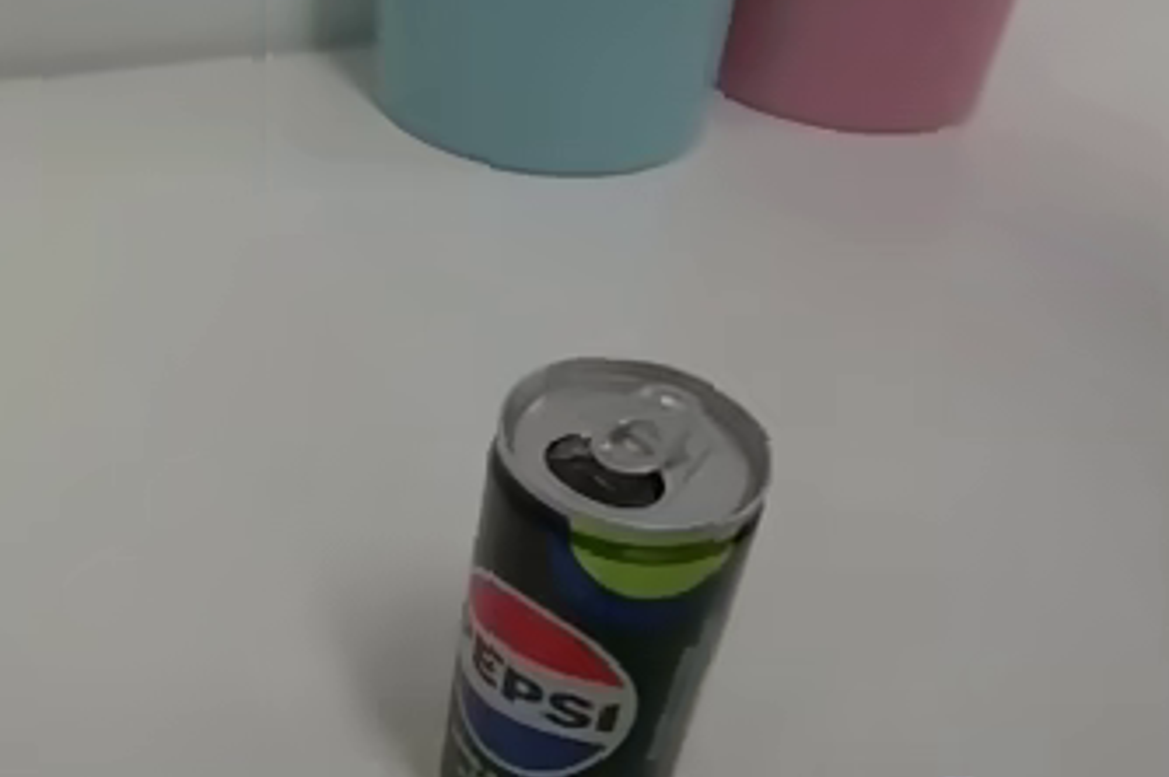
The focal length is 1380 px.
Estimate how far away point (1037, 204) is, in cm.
58.8
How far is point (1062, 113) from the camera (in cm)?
67.2
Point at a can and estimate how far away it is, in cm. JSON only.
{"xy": [610, 547], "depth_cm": 24.3}
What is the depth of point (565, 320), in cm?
47.8
